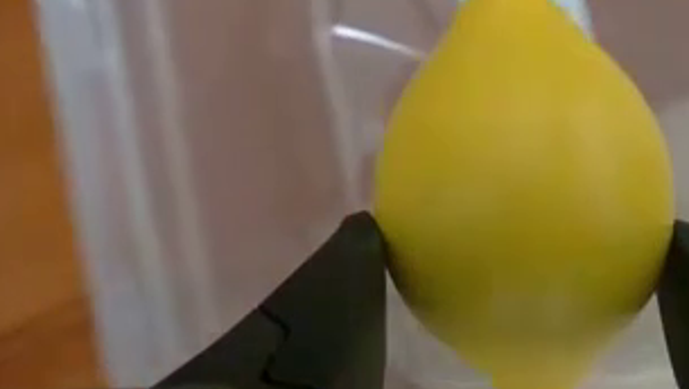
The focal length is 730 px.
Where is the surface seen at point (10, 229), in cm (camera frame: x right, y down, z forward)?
(-6.8, 0.7, 16.3)

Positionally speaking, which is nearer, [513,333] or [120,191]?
[513,333]

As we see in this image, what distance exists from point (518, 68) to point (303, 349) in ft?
0.15

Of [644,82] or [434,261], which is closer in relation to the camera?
[434,261]

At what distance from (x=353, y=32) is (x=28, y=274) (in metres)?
0.08

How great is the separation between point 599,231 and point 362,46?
8.5cm

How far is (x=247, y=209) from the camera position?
0.16 metres

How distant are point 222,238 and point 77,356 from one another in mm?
35

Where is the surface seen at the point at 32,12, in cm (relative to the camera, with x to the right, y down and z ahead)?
(-6.4, -3.8, 16.1)

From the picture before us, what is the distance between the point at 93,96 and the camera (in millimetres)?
160

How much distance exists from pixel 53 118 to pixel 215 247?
4.3 centimetres

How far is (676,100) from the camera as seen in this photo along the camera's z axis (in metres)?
0.15

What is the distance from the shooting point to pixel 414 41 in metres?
0.16

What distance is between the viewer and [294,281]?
86mm

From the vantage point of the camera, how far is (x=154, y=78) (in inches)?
6.35

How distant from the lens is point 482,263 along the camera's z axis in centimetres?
9.2

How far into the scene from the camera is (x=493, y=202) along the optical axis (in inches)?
3.55

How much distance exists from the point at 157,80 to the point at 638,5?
0.11m

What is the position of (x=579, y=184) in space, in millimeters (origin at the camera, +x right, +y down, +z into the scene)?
(29, -1, 88)

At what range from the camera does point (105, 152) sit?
160 millimetres
